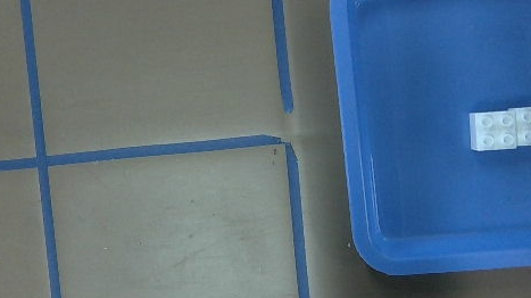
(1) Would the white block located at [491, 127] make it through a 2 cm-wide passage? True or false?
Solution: false
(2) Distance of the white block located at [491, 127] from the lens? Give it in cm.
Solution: 43.8 cm
